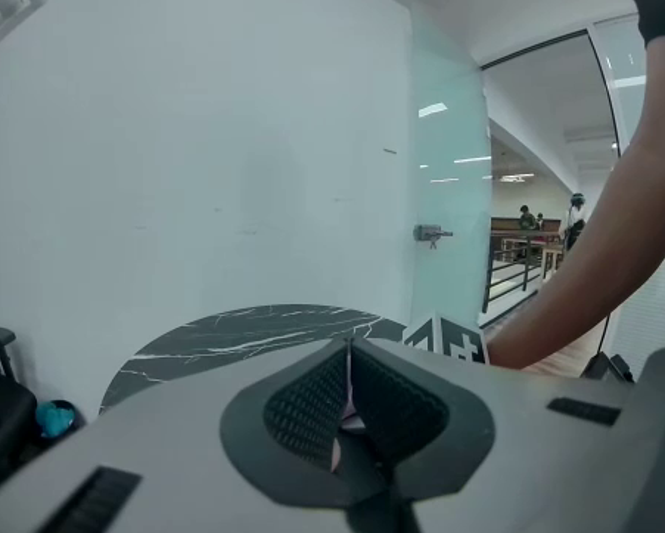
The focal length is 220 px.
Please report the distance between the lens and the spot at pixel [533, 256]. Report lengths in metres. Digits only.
3.124
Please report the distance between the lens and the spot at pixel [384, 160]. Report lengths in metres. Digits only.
0.945
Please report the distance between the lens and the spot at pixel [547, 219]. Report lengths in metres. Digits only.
3.267
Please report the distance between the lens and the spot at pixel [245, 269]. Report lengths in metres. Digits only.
0.817
